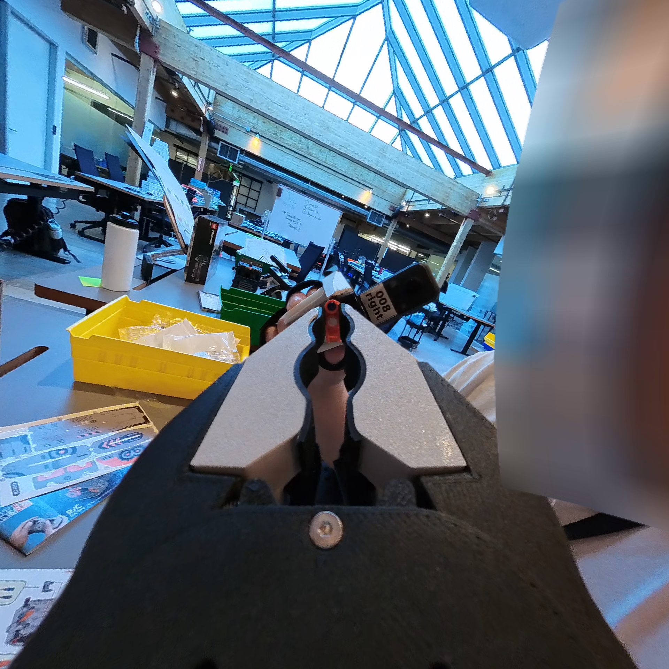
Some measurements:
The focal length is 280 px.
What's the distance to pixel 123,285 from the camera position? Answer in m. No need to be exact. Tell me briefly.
The distance from the camera to pixel 123,285 is 0.83 m.
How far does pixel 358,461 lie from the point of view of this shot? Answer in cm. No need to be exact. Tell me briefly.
Measured from the camera, pixel 358,461 is 7 cm away.
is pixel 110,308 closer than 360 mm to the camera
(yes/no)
No.
